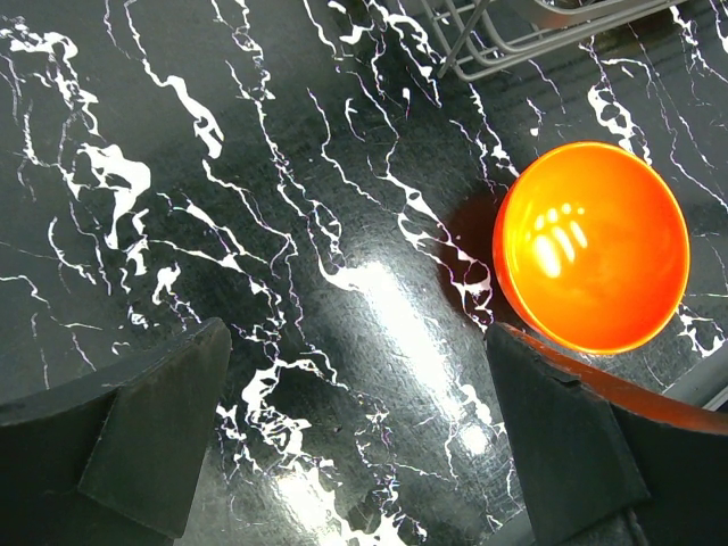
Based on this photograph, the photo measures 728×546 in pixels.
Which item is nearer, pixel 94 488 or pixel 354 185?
pixel 94 488

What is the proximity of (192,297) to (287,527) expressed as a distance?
0.136 m

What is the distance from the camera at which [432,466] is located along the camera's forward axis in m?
0.261

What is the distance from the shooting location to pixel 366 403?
0.256 m

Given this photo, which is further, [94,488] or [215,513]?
[215,513]

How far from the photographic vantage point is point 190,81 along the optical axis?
0.824 feet

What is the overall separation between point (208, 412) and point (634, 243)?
0.809 feet

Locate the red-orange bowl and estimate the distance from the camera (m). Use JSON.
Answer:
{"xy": [592, 245], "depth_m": 0.263}

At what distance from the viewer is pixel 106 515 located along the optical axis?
73mm

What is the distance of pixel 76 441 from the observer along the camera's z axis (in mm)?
62

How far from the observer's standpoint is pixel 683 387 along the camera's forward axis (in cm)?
30.1

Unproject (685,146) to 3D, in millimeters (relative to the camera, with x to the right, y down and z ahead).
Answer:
(231, -95, 317)

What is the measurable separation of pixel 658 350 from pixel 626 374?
0.099ft

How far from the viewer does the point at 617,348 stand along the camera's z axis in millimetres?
228

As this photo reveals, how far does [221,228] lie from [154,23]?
0.124 m

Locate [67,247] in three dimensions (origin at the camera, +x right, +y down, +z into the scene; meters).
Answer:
(-0.157, -0.016, 0.231)

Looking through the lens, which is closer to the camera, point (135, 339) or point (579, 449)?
point (579, 449)

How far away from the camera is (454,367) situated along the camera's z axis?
0.880 feet
